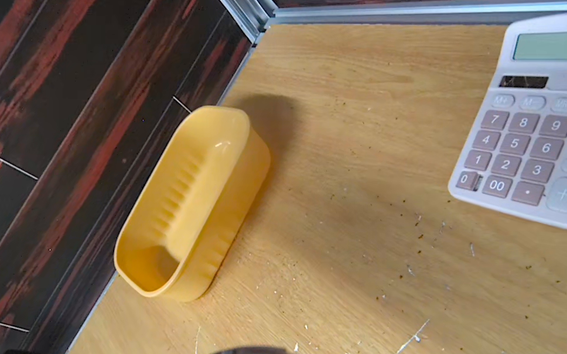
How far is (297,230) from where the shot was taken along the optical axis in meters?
0.440

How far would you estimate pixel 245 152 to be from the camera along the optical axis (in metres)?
0.464

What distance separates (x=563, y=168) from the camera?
1.011 feet

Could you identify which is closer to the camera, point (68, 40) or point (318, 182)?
point (318, 182)

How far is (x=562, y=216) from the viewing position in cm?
29.7

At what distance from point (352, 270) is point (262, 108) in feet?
0.953

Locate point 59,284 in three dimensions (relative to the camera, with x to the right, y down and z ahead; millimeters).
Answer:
(-388, 173, 628)

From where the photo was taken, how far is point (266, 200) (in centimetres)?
49.1

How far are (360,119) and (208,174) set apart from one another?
9.12 inches

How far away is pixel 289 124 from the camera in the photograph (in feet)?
1.758

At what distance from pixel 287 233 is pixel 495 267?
0.676ft

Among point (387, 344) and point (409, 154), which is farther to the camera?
point (409, 154)

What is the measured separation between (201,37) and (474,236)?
1.789 ft

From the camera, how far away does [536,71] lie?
1.152 feet

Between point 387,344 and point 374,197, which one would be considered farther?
point 374,197

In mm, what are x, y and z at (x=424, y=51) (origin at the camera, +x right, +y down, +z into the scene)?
(151, -125, 466)

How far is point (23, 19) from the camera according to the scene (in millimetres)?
519

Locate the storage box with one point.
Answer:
[240,136]
